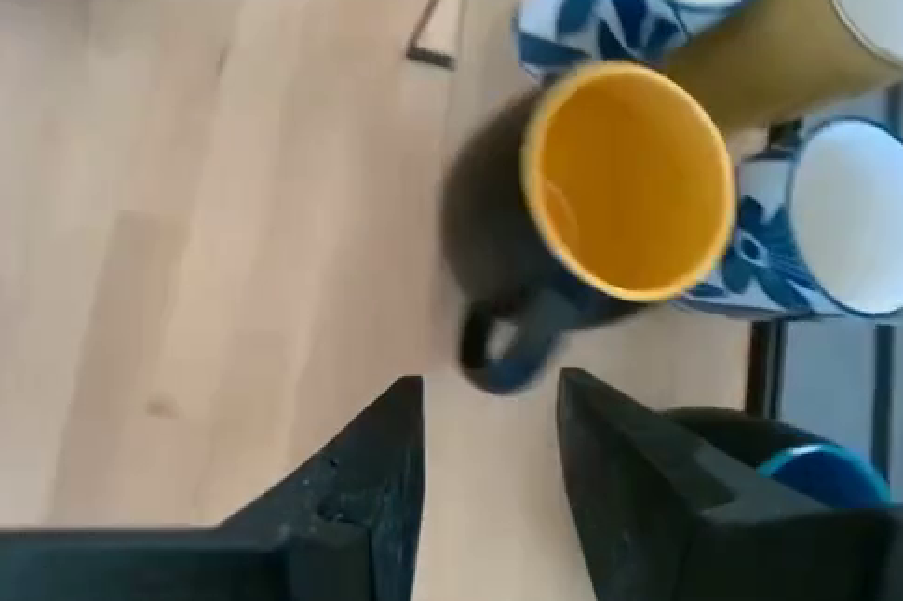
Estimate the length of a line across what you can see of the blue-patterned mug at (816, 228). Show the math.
True span: about 7.9 cm
Opposite edges: (813, 318), (821, 124)
Span in pixels = sqrt((821 - 813)^2 + (318 - 124)^2) = 194 px
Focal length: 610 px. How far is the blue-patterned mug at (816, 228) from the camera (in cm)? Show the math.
Distance from the camera = focal length * true span / span in pixels = 610 * 7.9 / 194 = 24.8 cm
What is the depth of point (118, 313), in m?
0.394
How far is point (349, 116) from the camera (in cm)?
45.1
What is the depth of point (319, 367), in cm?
42.8
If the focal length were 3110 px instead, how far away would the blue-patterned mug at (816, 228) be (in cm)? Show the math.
Distance from the camera = focal length * true span / span in pixels = 3110 * 7.9 / 194 = 126.6 cm
